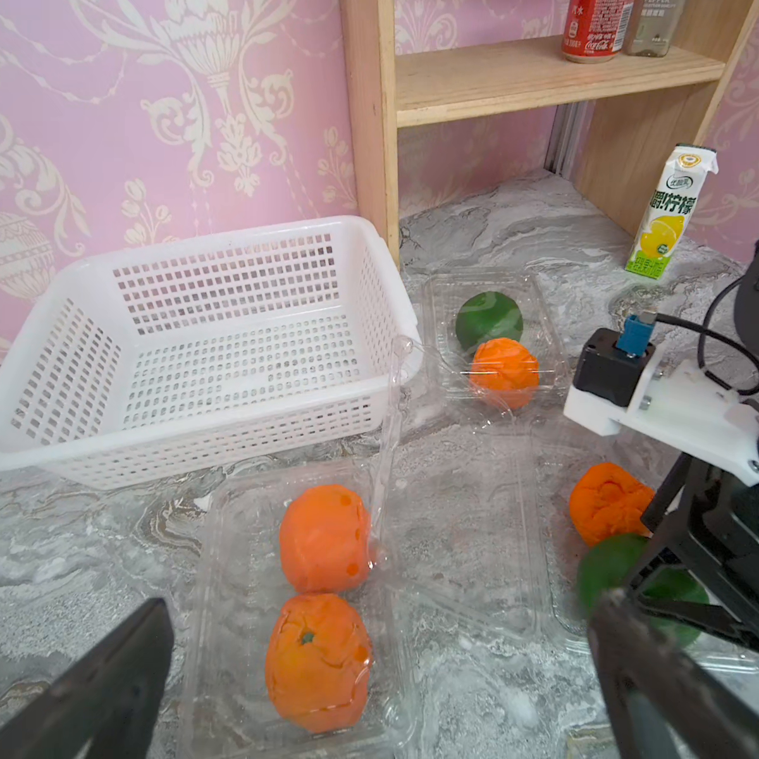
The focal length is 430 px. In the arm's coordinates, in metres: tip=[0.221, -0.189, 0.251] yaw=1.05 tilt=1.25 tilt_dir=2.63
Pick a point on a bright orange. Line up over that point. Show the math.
Bright orange: pixel (320, 652)
Going straight down, the gripper lands at: (390, 750)
Error right in the image ≈ -0.041 m
Error up in the image ≈ 0.037 m
Image right, in the arm's axes = (cos(yaw), sin(yaw)) = (cos(1.05), sin(1.05)) = (0.498, 0.867)
Image up, in the arm's axes = (-sin(yaw), cos(yaw)) = (-0.867, 0.498)
Move = error right · image right + error up · image up = -0.041 · (0.498, 0.867) + 0.037 · (-0.867, 0.498) = (-0.052, -0.017) m
Goal = tip + move = (0.221, -0.189) + (-0.052, -0.017) = (0.169, -0.206) m
Length of the move = √((-0.052)² + (-0.017)²) = 0.055 m
Lined up before the move (within 0.02 m)? 0.055 ≥ 0.02, so no
